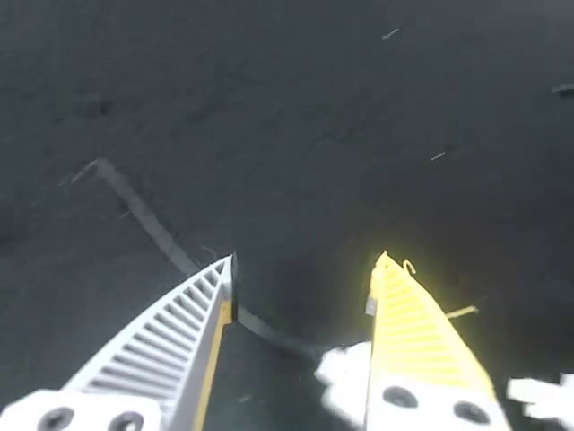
Are the camera and the surface at 495,26 more than 500 mm apart? Format: JSON
=> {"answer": false}
Please tell me the depth of the surface at 116,135 as seen from the camera. (in millimetres) Roughly is fine. Format: JSON
=> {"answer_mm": 198}
What's the distance to the surface at 46,238 from the camera position? (in millimetres) Roughly is fine. Format: JSON
=> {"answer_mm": 174}
I'd like the distance from the camera to the surface at 111,259. (in millimetres) Roughly is fine. Format: JSON
=> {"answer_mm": 174}
Please tell me the depth of the surface at 554,379 as seen from the camera. (in millimetres) Roughly is fine. Format: JSON
=> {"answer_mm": 175}
